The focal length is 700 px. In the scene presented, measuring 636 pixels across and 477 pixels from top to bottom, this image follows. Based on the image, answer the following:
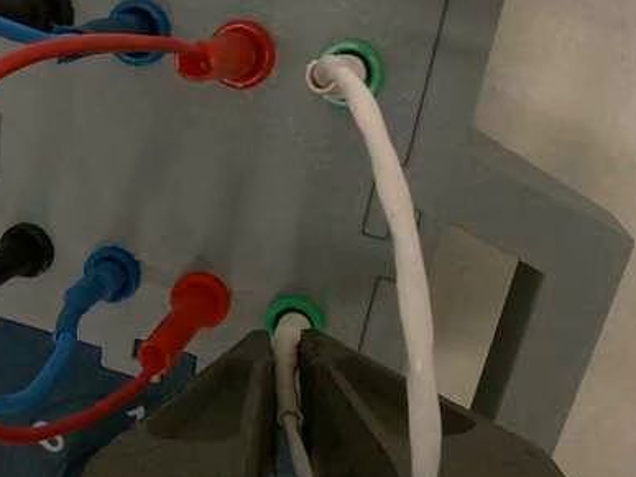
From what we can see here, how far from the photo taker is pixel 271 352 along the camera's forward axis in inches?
4.95

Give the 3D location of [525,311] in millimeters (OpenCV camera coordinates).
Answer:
(45, 16, 158)

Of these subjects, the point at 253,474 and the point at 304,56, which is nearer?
the point at 253,474

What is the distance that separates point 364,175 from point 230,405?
68 millimetres

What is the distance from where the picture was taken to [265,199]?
0.157 metres

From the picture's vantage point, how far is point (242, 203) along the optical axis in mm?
158

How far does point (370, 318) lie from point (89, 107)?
0.264ft

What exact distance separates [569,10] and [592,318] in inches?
4.11

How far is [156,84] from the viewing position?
0.152 m

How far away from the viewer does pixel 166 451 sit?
0.082m

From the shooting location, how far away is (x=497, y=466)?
0.081m

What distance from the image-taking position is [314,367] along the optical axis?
12.0cm

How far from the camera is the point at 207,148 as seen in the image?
15.5 cm

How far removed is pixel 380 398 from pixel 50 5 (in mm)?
108

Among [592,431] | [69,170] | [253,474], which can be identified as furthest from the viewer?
[592,431]

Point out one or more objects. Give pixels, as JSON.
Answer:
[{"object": "white wire", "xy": [405, 252]}, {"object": "grey wire panel", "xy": [247, 170]}]

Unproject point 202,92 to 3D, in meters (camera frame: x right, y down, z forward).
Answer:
(-0.026, -0.032, 0.151)

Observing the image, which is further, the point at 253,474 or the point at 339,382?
the point at 339,382
